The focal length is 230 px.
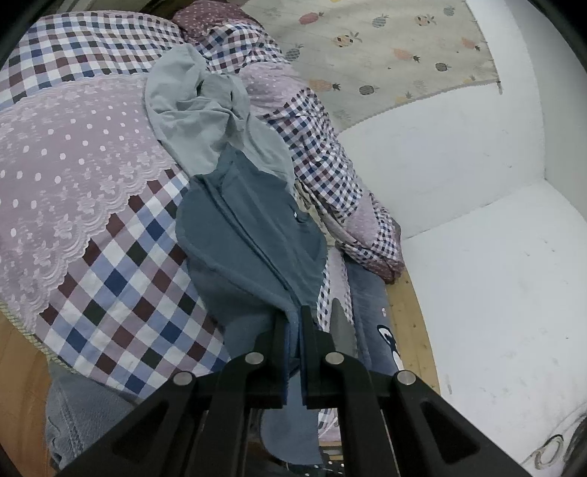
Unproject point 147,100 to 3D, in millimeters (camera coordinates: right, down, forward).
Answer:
(-289, -284, 333)

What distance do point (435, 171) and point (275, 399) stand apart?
188.7 cm

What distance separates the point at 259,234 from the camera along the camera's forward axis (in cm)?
55.0

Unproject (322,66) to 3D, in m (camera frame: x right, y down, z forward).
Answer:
(0.175, -1.061, 1.120)

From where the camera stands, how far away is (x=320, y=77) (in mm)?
1168

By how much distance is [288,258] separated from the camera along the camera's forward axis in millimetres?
612

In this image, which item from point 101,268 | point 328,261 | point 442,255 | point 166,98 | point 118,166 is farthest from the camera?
point 442,255

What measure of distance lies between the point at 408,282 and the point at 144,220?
65.89 inches

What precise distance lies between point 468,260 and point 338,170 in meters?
1.26

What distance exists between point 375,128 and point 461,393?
1736 millimetres

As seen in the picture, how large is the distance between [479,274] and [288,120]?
161.1 cm

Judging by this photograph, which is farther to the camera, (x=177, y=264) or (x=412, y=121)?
(x=412, y=121)

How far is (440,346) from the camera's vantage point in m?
1.11

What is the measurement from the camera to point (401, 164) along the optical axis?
149.0 cm

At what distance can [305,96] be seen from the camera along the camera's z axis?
93.3cm

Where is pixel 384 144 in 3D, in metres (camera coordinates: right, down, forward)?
(0.626, -0.657, 1.415)

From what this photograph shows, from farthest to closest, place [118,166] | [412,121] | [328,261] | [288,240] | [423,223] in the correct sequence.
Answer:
[423,223]
[412,121]
[328,261]
[288,240]
[118,166]

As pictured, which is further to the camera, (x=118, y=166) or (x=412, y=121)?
(x=412, y=121)

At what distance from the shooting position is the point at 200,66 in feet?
1.48

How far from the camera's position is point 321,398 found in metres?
0.06

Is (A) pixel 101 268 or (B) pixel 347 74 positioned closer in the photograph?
(A) pixel 101 268

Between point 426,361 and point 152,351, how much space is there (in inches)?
54.40

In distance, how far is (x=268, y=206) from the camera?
2.033 feet
